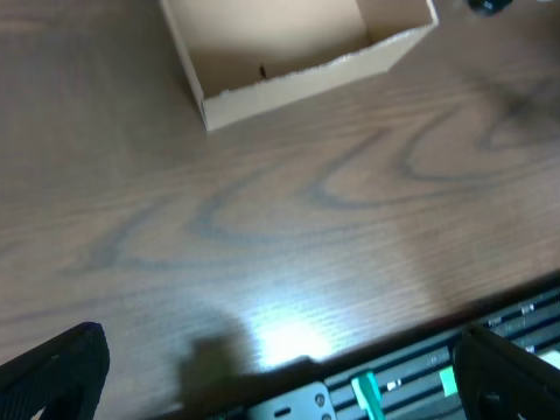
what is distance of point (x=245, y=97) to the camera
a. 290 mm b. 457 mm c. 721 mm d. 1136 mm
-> a
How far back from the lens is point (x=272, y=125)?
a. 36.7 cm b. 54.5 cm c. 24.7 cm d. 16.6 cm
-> a
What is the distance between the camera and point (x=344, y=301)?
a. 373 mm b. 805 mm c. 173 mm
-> a
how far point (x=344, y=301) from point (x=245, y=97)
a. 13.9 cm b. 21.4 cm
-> b
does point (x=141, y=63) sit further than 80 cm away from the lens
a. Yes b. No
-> b
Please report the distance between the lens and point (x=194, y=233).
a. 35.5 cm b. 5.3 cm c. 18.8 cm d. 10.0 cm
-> a
